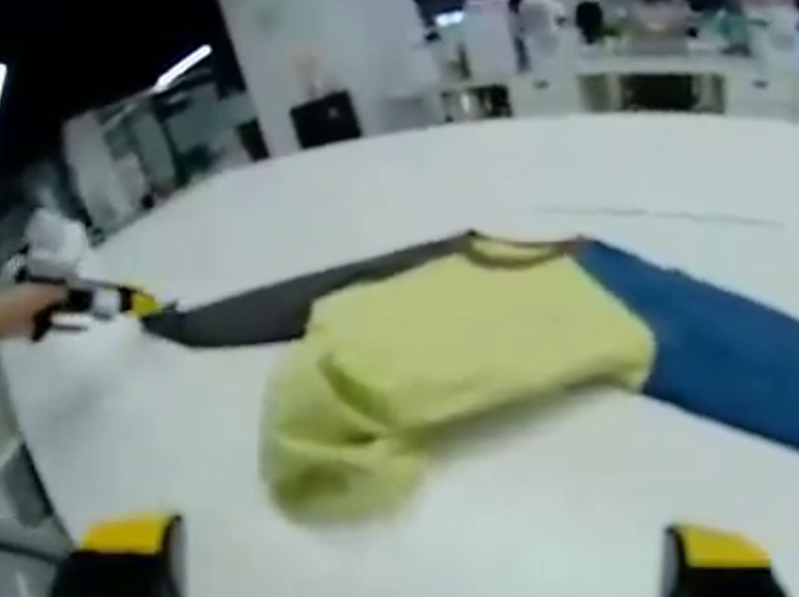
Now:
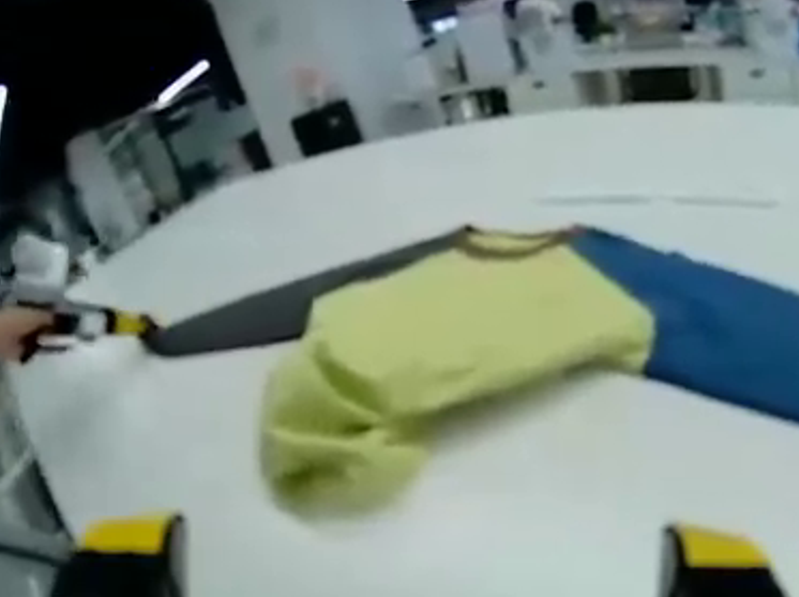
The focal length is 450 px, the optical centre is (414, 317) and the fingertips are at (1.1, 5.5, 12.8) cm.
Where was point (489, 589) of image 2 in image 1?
out of view
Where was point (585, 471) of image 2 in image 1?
[587, 488]
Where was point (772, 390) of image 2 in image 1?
[769, 414]
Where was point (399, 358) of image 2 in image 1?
[405, 368]
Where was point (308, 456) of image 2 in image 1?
[311, 463]
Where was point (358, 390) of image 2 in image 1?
[364, 400]
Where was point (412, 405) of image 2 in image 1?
[417, 416]
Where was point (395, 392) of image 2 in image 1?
[400, 403]
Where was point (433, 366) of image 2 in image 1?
[438, 378]
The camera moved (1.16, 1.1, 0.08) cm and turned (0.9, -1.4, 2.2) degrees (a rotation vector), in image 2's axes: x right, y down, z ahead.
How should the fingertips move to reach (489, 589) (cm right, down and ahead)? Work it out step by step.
Same point in image 1: out of view, so can't triangulate
Depth by eye ≈ 17.4 cm
Right of the camera ≈ 3.4 cm
Down from the camera ≈ 12.3 cm
From the fingertips = (right, down, depth) - fingertips = (3.4, 12.3, 17.4) - (1.1, 5.5, 12.8) = (2.3, 6.8, 4.6) cm
Between the fingers? no
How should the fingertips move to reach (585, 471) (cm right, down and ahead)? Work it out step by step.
Same point in image 1: (587, 488)
Lens distortion: too large to triangulate
Depth by eye ≈ 21.0 cm
Right of the camera ≈ 8.8 cm
Down from the camera ≈ 8.0 cm
From the fingertips = (right, down, depth) - fingertips = (8.8, 8.0, 21.0) - (1.1, 5.5, 12.8) = (7.7, 2.5, 8.2) cm
Between the fingers? no
